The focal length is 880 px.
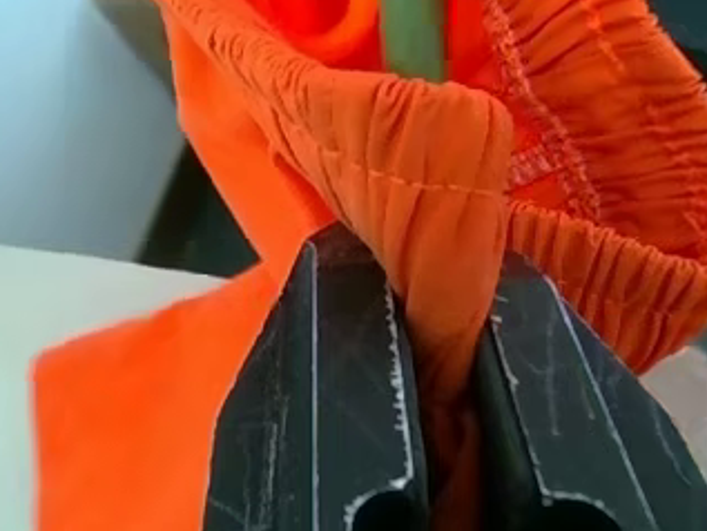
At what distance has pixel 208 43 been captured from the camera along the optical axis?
0.088 m

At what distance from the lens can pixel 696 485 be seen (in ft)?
0.208

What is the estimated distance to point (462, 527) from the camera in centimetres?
7.0

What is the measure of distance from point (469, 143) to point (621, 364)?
0.021 m

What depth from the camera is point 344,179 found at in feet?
0.245

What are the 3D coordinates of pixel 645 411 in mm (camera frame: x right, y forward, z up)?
(22, 67, -11)

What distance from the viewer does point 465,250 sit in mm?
70

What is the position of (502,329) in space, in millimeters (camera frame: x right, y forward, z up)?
(12, 70, -5)

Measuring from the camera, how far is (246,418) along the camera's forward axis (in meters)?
0.066

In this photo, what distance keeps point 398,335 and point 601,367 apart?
1.6cm

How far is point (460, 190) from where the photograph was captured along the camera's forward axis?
69mm

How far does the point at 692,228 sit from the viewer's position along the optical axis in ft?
0.337

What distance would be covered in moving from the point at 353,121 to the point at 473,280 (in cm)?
1.6

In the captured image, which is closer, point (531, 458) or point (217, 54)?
point (531, 458)

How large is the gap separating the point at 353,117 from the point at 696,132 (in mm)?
48

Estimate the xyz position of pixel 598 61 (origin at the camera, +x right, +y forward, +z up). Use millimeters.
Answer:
(27, 98, 23)

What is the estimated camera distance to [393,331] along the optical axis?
69 millimetres

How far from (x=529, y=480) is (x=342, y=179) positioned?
2.9 cm
